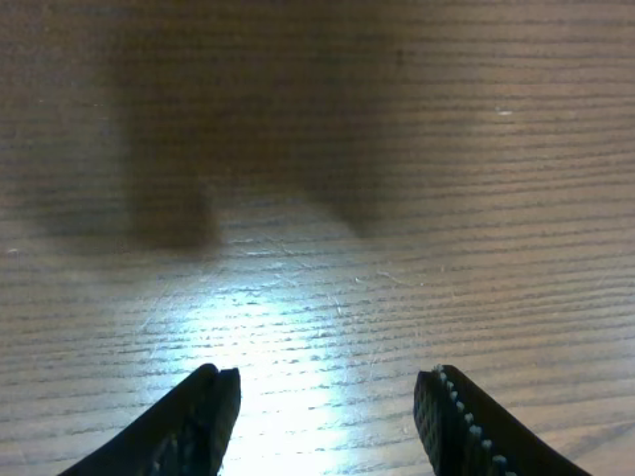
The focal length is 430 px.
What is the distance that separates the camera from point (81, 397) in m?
0.129

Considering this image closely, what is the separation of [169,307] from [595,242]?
0.477 feet

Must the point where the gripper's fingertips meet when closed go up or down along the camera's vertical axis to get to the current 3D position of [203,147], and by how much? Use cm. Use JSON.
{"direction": "up", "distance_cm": 5.8}

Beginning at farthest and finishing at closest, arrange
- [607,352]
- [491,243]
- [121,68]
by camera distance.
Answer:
[607,352] → [491,243] → [121,68]

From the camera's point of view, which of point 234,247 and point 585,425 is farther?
point 585,425

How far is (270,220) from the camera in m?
0.126

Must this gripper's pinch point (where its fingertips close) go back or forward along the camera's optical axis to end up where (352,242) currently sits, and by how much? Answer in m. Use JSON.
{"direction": "forward", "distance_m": 0.037}

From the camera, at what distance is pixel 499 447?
0.062 metres

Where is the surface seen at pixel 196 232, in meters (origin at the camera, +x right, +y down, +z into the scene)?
(-0.034, -0.002, 0.123)

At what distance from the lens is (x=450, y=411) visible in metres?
0.075

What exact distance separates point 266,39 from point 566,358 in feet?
0.505

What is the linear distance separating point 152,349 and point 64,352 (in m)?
0.024

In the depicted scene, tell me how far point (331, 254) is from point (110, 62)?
0.078 metres

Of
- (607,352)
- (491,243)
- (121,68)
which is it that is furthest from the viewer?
(607,352)

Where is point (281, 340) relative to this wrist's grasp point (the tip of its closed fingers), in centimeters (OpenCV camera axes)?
(-1.3, -0.2, 4.1)

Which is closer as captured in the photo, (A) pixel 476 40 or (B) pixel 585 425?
(A) pixel 476 40

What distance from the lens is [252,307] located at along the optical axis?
0.131 m

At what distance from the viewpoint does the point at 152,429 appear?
0.213 feet

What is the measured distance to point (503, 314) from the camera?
150mm

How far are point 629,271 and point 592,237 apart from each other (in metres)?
0.024

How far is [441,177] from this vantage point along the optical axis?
0.132 meters

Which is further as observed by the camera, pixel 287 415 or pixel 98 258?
pixel 287 415

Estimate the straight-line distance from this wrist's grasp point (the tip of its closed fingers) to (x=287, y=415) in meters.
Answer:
0.056

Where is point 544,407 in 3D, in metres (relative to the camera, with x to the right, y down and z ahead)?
(0.089, 0.066, 0.164)

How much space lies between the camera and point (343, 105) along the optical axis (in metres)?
0.121

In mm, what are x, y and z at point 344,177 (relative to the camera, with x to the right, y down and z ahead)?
(8, -18, 127)

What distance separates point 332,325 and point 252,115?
69 mm
